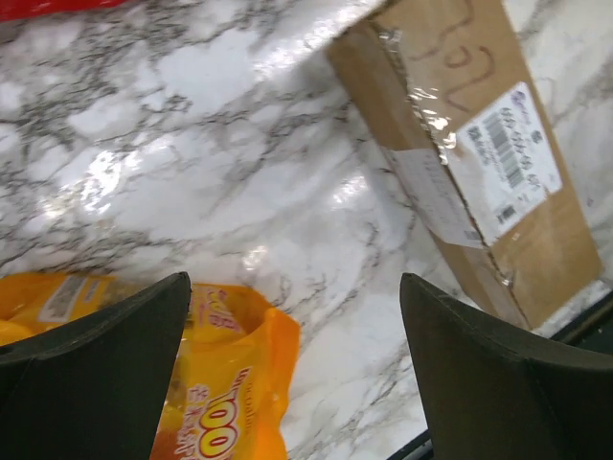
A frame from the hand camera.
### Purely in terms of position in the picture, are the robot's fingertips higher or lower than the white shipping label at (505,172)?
Lower.

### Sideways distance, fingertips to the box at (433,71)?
Right by 71 millimetres.

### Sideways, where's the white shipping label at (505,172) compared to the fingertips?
Right by 123 millimetres.

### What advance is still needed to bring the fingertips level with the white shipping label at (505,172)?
Approximately 89 millimetres.

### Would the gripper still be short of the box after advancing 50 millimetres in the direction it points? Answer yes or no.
Yes.

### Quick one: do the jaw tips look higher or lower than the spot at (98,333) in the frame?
Higher.

